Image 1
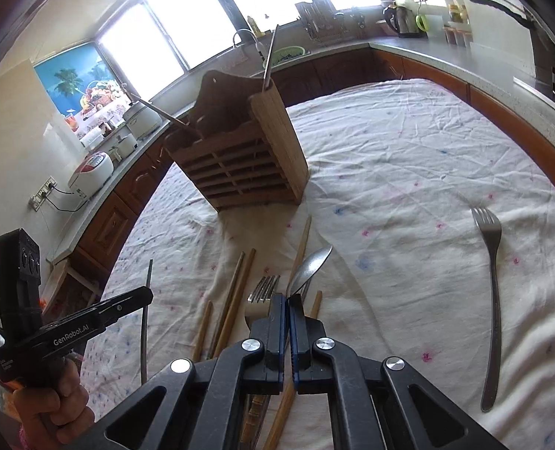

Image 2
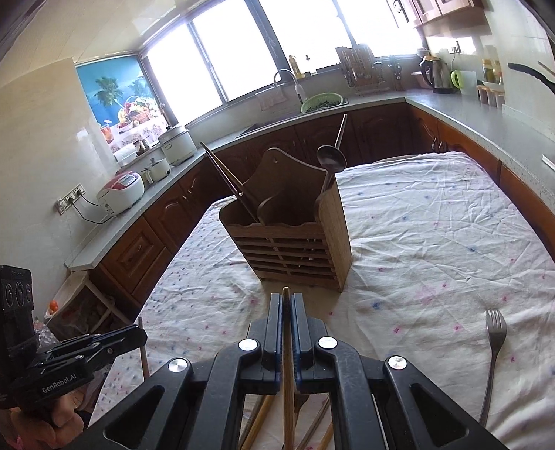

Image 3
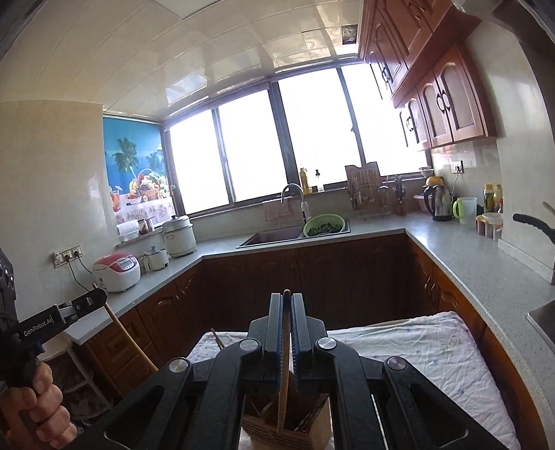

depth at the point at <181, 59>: 128 cm.
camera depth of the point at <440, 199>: 117 cm.
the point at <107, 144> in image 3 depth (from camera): 153 cm.
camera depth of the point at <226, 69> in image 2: 181 cm.
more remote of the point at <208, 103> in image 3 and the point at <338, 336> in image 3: The point at <208, 103> in image 3.
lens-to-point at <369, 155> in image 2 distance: 131 cm.
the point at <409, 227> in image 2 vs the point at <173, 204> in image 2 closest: The point at <409, 227> in image 2.
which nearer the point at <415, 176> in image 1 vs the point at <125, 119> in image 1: The point at <415, 176> in image 1.
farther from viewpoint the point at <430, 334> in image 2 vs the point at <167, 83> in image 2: The point at <167, 83> in image 2.
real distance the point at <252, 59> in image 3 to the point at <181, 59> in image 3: 62 cm.
